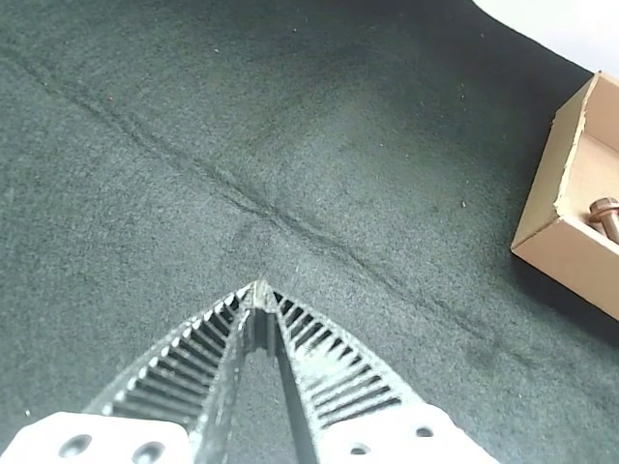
**the depth at the spot at (232, 62)? Roughly is fine. Use a full sentence.**
The z-distance from the camera to the spot at (232, 62) is 26 centimeters.

**which one closer to camera, the spot at (232, 308) or the spot at (96, 86)? Use a full sentence.**
Of the spot at (232, 308) and the spot at (96, 86), nearest the camera position is the spot at (232, 308).

**What's the distance to the spot at (52, 448) from the camera position? Roughly is fine. Use a full sentence.**
In this image, the depth of the spot at (52, 448) is roughly 7 centimeters.

**depth of the spot at (338, 194)
Roughly is fine. Use a full sentence.**
Seen from the camera, the spot at (338, 194) lies at a depth of 23 centimeters.

**How far is the spot at (301, 210) from where the picture was taken? Roughly is fine. Use a full sentence.**
The distance from the camera to the spot at (301, 210) is 22 centimeters.

**Camera distance of the spot at (591, 66)? Roughly is fine. Use a full sentence.**
The distance between the lens and the spot at (591, 66) is 38 centimeters.

